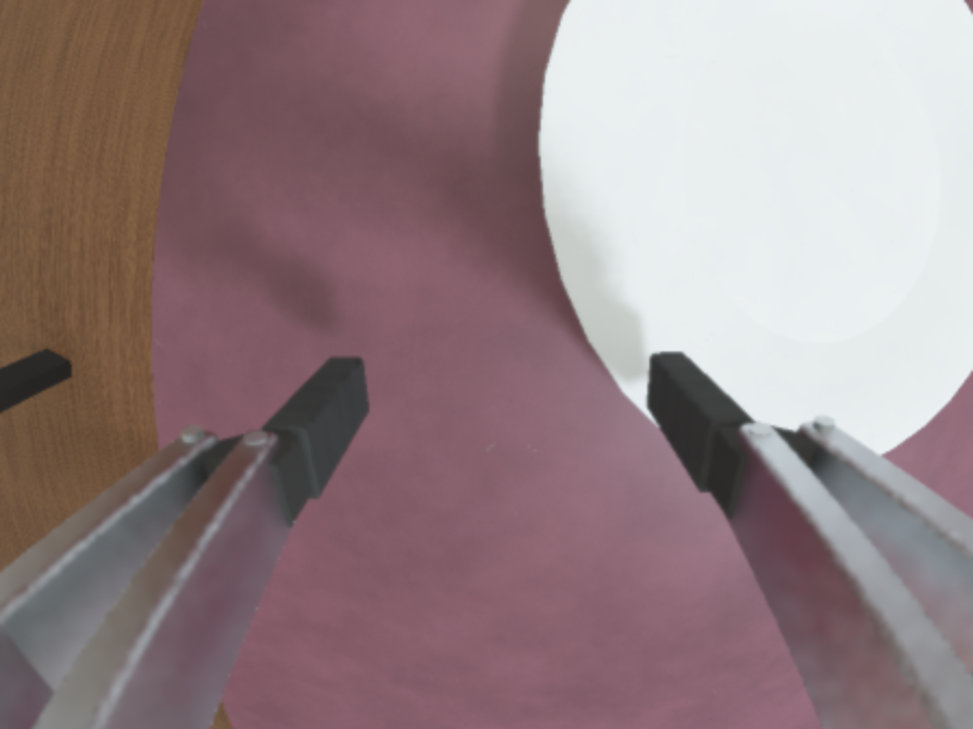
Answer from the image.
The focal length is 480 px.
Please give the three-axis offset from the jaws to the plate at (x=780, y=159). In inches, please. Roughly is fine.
4 inches right, 3 inches up, 1 inch forward
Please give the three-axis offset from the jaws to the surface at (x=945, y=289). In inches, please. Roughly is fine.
7 inches right, 1 inch up, 1 inch forward
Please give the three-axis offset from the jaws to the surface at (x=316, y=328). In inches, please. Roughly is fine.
3 inches left, 0 inches up, 1 inch forward
